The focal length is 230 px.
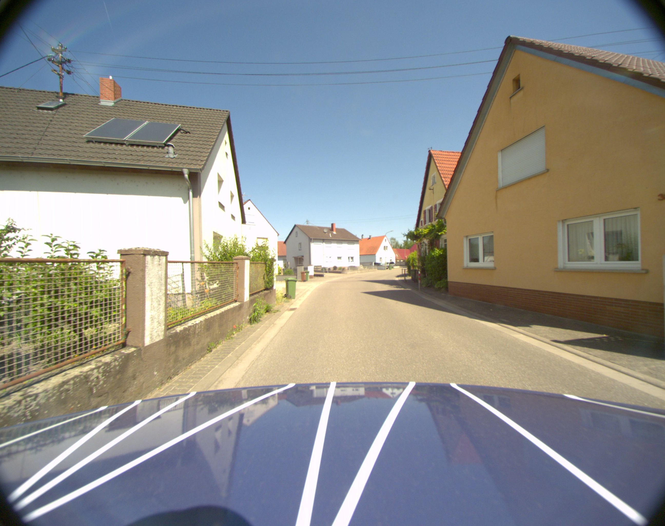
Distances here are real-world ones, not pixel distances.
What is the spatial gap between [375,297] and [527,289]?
5.98 metres

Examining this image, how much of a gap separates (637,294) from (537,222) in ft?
8.52

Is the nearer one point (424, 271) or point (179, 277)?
point (179, 277)

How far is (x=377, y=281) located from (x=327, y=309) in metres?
13.3

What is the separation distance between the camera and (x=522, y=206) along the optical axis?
6.88 m

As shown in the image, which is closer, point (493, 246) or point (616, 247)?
point (616, 247)

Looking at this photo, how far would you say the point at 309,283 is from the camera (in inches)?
761

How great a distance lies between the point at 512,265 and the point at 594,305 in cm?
222

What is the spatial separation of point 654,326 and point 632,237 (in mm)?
1854

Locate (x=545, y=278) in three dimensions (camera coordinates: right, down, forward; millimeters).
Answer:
(5736, 338, 6319)

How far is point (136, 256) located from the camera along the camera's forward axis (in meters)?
7.31

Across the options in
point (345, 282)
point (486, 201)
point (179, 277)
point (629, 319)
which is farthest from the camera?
point (345, 282)

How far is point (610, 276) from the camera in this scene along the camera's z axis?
16.7 feet

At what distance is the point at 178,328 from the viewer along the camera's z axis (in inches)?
137

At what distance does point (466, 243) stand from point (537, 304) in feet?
11.3

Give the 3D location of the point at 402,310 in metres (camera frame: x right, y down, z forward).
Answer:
(2.46, 1.61, 8.38)

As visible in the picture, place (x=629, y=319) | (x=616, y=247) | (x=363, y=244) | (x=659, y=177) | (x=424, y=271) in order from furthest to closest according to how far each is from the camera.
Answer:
1. (x=363, y=244)
2. (x=424, y=271)
3. (x=616, y=247)
4. (x=629, y=319)
5. (x=659, y=177)

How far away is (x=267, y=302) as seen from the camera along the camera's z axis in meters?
7.74

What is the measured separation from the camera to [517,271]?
7108 millimetres

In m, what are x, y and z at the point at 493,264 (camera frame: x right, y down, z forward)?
(5.75, -0.05, 8.42)

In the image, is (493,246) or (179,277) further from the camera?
(493,246)

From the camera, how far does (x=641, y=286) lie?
15.0ft

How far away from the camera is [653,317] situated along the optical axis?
14.5 feet
